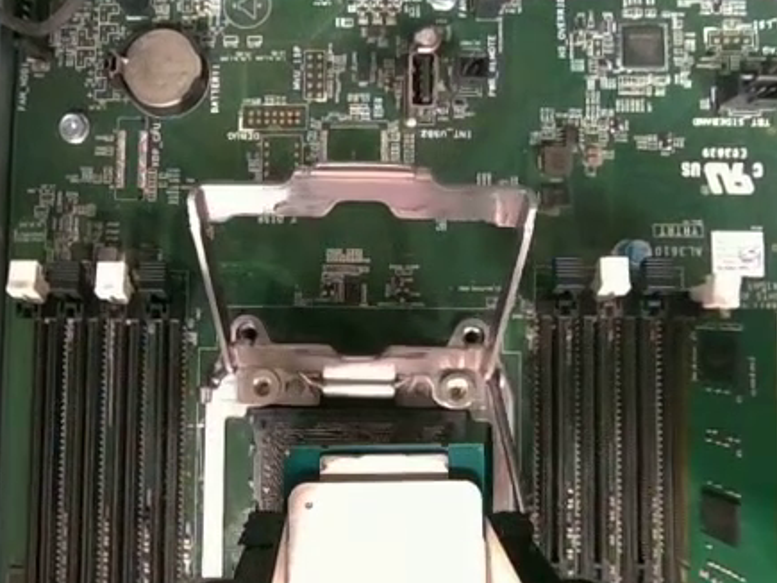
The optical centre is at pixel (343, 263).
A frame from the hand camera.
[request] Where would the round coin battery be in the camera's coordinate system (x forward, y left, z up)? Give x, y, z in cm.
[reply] 17.8, 4.5, 4.9
